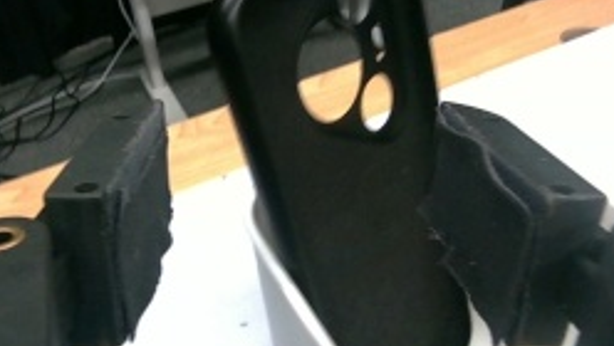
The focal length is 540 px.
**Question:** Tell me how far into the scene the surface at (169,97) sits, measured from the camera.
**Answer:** 1617 millimetres

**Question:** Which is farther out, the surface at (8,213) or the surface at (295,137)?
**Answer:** the surface at (8,213)

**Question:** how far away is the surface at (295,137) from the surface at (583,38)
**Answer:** 389 millimetres

